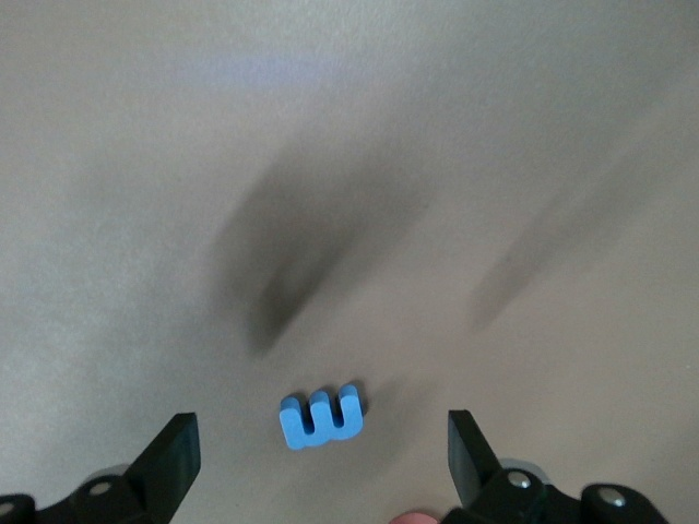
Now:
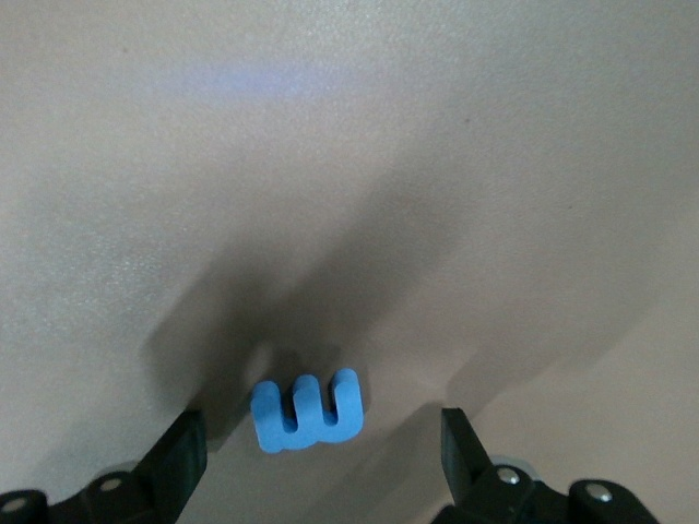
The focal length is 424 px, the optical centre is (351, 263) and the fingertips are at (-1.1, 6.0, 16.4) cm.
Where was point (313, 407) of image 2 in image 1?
[325, 414]
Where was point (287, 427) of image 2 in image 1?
[307, 430]
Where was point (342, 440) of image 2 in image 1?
[348, 437]
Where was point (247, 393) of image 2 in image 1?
[275, 406]
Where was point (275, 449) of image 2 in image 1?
[299, 447]
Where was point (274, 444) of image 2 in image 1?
[298, 443]
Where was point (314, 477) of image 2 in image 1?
[328, 465]
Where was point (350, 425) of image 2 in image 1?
[353, 426]
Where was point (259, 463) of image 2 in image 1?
[287, 457]
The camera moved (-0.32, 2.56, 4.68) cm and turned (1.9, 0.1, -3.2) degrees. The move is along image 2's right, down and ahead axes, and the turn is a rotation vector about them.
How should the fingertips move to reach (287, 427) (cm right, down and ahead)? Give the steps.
Same point in image 1: (307, 430)
Lens distortion: small
Without the rotation = (307, 430) rotated by (-1.9, -0.1, 3.2) degrees = (296, 444)
Shift in y = 444 - 427 = 17 px
Pixels from centre = 444 - 263 = 181 px
Depth = (focal length * move down - pixels from centre * move ahead) / shift = (424 * 2.56 - 181 * 4.68) / 17 = (1085.44 - 847.08) / 17 = 238.36 / 17 = 14.0 cm
Right of the camera = (x - centre x) * depth / focal length = (287 - 351) * 14.0 / 424 = -2.1 cm
Down from the camera = (y - centre y) * depth / focal length = (427 - 263) * 14.0 / 424 = 5.4 cm
From the fingertips = (right, down, depth) - fingertips = (-2.1, 5.4, 14.0) - (-1.1, 6.0, 16.4) = (-1.0, -0.6, -2.4) cm
If I closed now, would that point be between the fingertips? yes
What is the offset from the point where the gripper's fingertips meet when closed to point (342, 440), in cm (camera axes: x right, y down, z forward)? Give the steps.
Same point in image 1: (348, 437)
Lens distortion: small
Without the rotation = (348, 437) rotated by (-1.9, -0.1, 3.2) degrees = (337, 453)
Shift in y = 453 - 440 = 13 px
Pixels from centre = 453 - 263 = 190 px
Depth = (focal length * move down - pixels from centre * move ahead) / shift = (424 * 2.56 - 190 * 4.68) / 13 = (1085.44 - 889.2) / 13 = 196.24 / 13 = 15.1 cm
Right of the camera = (x - centre x) * depth / focal length = (342 - 351) * 15.1 / 424 = -0.3 cm
Down from the camera = (y - centre y) * depth / focal length = (440 - 263) * 15.1 / 424 = 6.3 cm
From the fingertips = (right, down, depth) - fingertips = (-0.3, 6.3, 15.1) - (-1.1, 6.0, 16.4) = (0.8, 0.3, -1.3) cm
If I closed now, would that point be between the fingertips? yes
